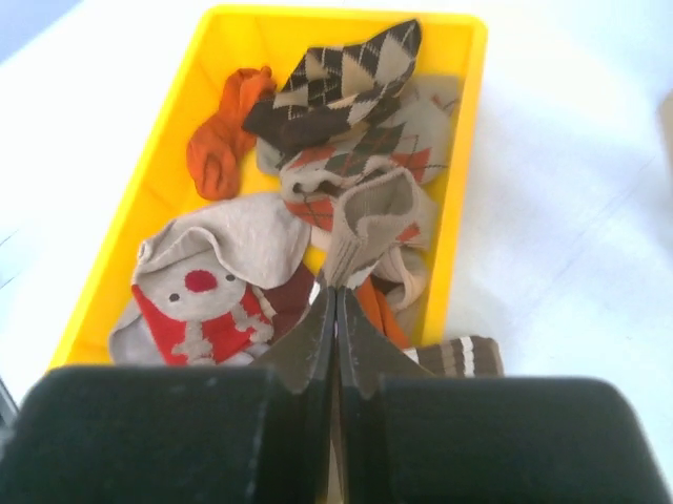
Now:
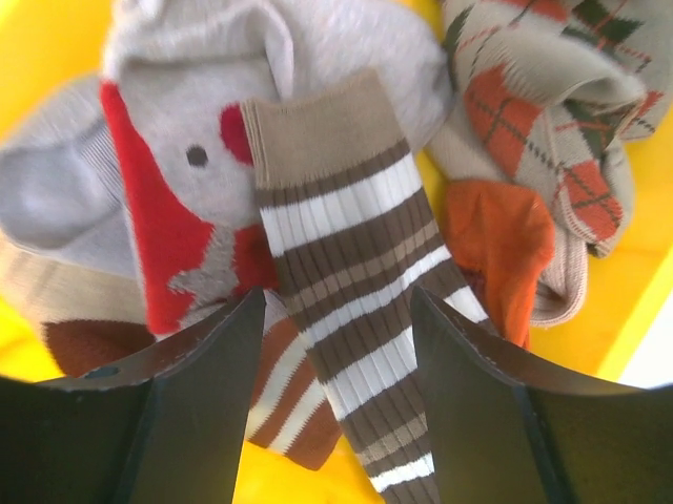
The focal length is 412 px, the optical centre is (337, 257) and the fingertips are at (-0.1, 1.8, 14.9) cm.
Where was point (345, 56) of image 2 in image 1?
[239, 226]
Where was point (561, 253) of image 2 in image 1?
[387, 260]
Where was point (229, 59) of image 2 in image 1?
[191, 256]
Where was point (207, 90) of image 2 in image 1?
[179, 272]
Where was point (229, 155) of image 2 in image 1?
[190, 292]
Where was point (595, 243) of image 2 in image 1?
[403, 244]
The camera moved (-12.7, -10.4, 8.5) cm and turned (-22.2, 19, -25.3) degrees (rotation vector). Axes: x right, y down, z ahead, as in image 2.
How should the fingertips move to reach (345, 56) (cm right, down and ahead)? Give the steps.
Same point in image 1: (239, 226)
Lens distortion: small
Without the rotation = (239, 226) rotated by (22.2, -19, 25.3) degrees = (125, -54)
Shift in x = 125 − 345 = -220 px
Pixels from centre = 125 − 337 = -212 px
Depth = (focal length × move right − pixels from centre × move ahead) / shift = (412 × (-12.7) − (-212) × 8.5) / (-220) = (-5232.4 − (-1802)) / (-220) = -3430.4 / (-220) = 15.6 cm
Right of the camera = (x − centre x) × depth / focal length = (345 − 337) × 15.6 / 412 = 0.3 cm
Down from the camera = (y − centre y) × depth / focal length = (56 − 257) × 15.6 / 412 = -7.6 cm
Offset = (right, down, depth) − fingertips = (0.3, -7.6, 15.6) − (-0.1, 1.8, 14.9) = (0.4, -9.4, 0.7) cm
Is that point where the fingertips would close? no
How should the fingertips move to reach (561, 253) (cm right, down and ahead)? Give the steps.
Same point in image 1: (387, 260)
Lens distortion: small
Without the rotation = (387, 260) rotated by (22.2, -19, 25.3) degrees = (281, 87)
Shift in x = 281 − 561 = -280 px
Pixels from centre = 281 − 337 = -56 px
Depth = (focal length × move right − pixels from centre × move ahead) / shift = (412 × (-12.7) − (-56) × 8.5) / (-280) = (-5232.4 − (-476)) / (-280) = -4756.4 / (-280) = 17.0 cm
Right of the camera = (x − centre x) × depth / focal length = (561 − 337) × 17.0 / 412 = 9.2 cm
Down from the camera = (y − centre y) × depth / focal length = (253 − 257) × 17.0 / 412 = -0.2 cm
Offset = (right, down, depth) − fingertips = (9.2, -0.2, 17.0) − (-0.1, 1.8, 14.9) = (9.3, -2.0, 2.1) cm
Is that point where the fingertips would close? no
